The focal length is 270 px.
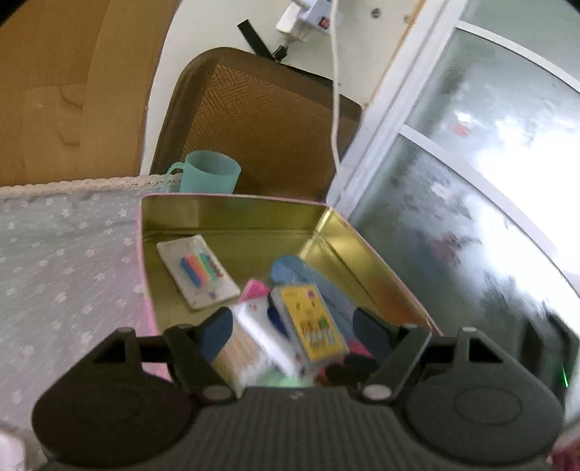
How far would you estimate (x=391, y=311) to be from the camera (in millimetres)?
341

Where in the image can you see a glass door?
(471, 181)

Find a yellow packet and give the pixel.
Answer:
[310,319]

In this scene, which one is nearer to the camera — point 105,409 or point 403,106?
point 105,409

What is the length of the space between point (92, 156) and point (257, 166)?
25.9cm

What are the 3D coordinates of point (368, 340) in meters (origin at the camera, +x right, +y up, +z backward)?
(0.036, -0.046, -0.126)

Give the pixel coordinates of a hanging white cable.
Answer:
(335, 91)

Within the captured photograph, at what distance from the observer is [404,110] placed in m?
0.429

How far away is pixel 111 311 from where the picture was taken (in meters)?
0.218

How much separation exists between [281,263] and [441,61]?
468mm

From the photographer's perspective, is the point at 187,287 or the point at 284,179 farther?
the point at 284,179

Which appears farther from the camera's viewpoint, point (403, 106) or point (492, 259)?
point (403, 106)

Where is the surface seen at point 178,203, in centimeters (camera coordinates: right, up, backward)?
(-14.8, 5.6, -31.4)

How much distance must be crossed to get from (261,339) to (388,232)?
36.4 cm

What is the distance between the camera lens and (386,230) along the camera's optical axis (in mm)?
507

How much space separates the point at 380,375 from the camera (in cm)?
6.6

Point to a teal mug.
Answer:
(208, 176)

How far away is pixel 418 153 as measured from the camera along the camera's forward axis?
17.16 inches

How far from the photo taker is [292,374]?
0.214 m

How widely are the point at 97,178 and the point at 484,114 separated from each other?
0.607 metres

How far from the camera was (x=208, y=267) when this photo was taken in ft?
1.024

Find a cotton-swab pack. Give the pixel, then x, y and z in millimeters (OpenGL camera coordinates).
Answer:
[247, 344], at (-44, -86, -227)
